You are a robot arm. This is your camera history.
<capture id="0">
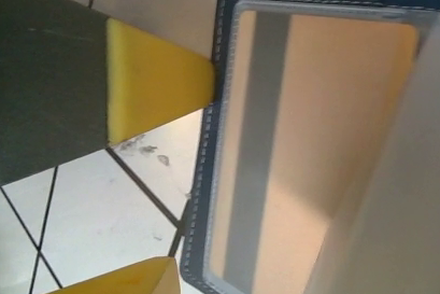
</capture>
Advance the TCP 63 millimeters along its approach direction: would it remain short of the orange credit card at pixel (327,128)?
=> no
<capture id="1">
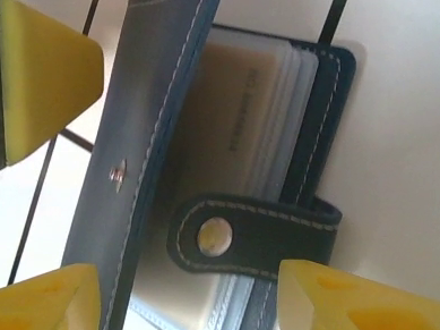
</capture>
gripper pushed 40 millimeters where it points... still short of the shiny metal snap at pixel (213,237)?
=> no
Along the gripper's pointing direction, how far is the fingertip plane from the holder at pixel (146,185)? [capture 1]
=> 9 millimeters
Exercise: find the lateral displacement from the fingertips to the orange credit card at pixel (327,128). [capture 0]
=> 17 millimeters to the right
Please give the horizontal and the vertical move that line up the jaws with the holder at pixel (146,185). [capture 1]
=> 9 millimeters to the left, 19 millimeters up
